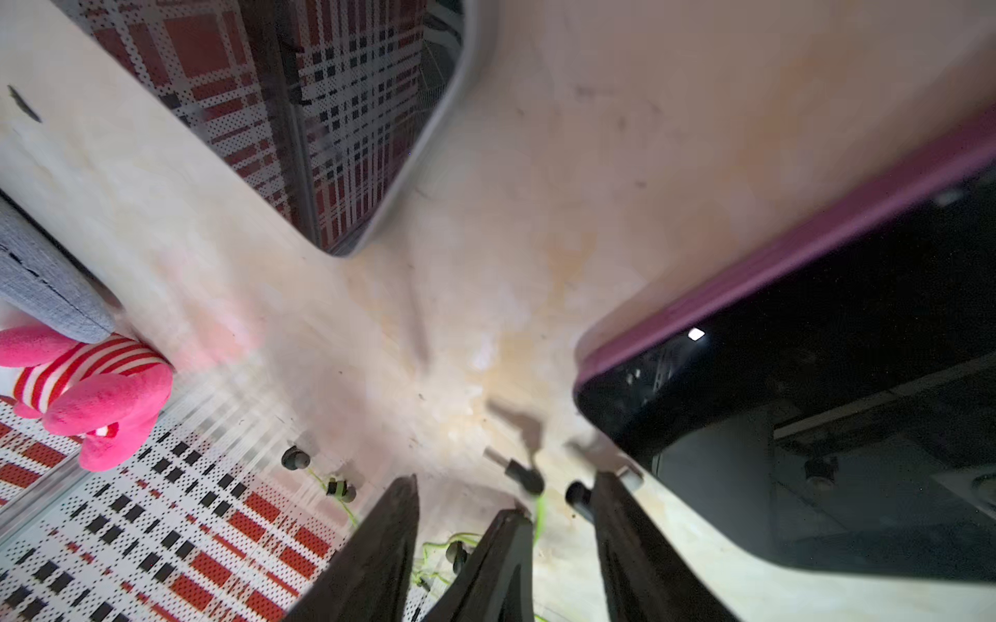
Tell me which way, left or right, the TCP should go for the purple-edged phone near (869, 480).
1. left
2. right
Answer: 2
